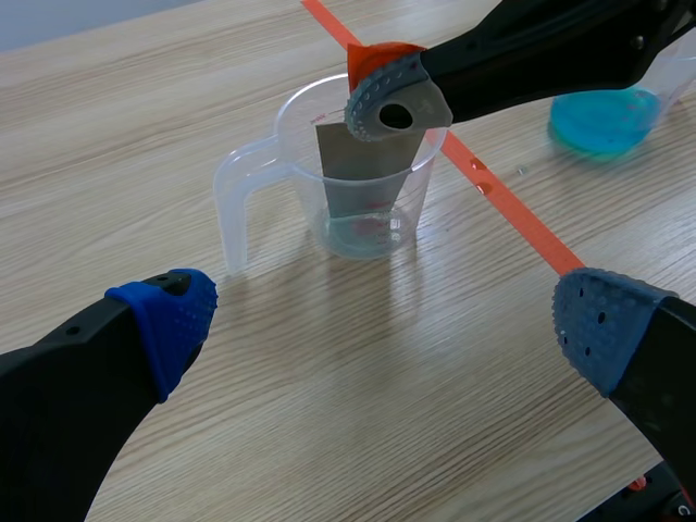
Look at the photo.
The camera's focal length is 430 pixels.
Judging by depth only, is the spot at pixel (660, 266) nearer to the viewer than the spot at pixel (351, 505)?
No

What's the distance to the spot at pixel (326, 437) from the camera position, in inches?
8.9 inches

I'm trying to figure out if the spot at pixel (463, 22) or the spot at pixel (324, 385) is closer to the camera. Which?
The spot at pixel (324, 385)

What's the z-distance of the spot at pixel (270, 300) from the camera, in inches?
10.8 inches

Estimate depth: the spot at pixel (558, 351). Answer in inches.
9.7 inches

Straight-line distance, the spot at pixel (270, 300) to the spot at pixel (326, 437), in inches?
3.6 inches

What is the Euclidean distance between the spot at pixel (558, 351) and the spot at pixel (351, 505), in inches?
5.6 inches

